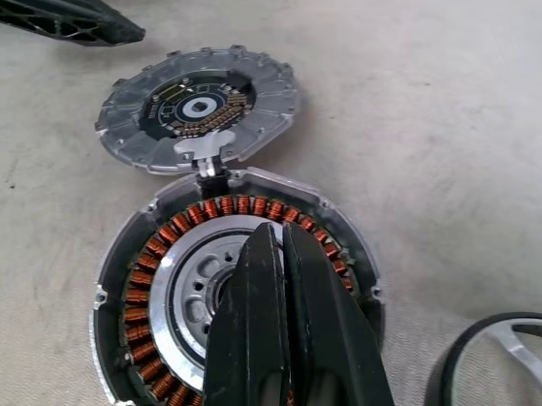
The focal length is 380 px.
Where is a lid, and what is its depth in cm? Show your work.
Location: (205, 109)
Edges: (105, 146), (291, 74)
Span in the image = √((291 − 105)² + (146 − 74)²) = 199 px
Actual span ≈ 8.6 cm
Distance = focal length × actual span / span in the image = 380 × 8.6 / 199 = 16.4 cm
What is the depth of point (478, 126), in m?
0.176
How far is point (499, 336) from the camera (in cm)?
12.1
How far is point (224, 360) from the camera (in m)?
0.062
